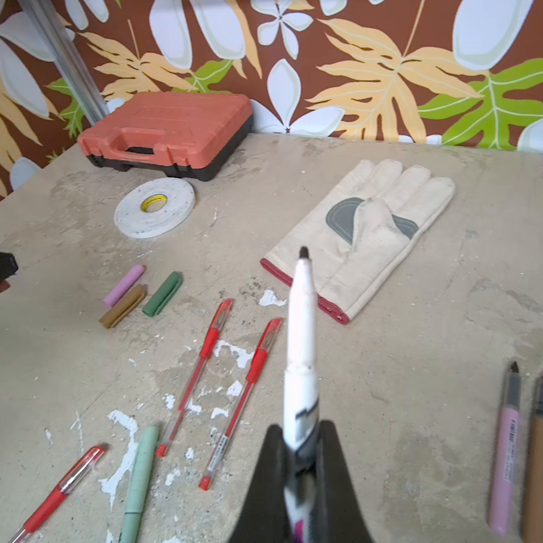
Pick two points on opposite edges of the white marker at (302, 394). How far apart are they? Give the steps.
Actual span: about 1.0 cm
Edge pixels: (284, 394), (318, 395)
Span in the image = sqrt((318 - 284)^2 + (395 - 394)^2) = 34 px
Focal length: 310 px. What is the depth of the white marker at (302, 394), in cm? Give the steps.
Distance from the camera = focal length * actual span / span in the image = 310 * 1.0 / 34 = 9.1 cm
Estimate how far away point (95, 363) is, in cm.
32.1
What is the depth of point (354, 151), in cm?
49.5
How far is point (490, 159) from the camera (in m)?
0.438
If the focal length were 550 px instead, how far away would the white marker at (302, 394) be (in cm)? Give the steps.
Distance from the camera = focal length * actual span / span in the image = 550 * 1.0 / 34 = 16.2 cm
